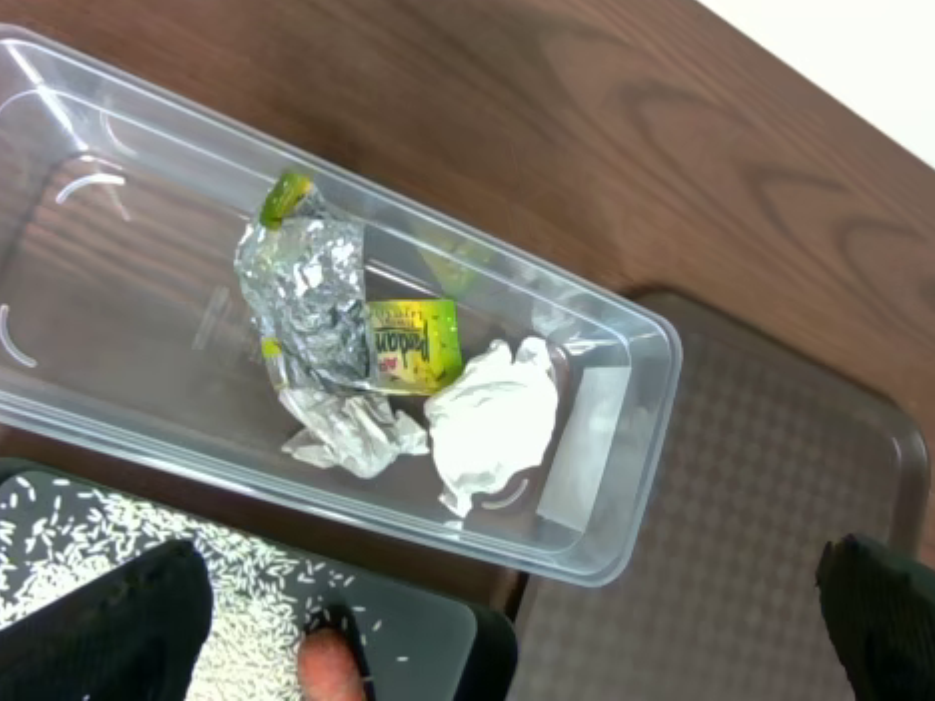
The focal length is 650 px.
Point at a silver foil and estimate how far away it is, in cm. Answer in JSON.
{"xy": [298, 260], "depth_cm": 27.4}
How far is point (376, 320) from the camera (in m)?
0.342
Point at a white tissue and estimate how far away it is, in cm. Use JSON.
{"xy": [490, 414], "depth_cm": 35.2}
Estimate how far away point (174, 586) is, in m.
0.087
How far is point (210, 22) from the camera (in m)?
0.350
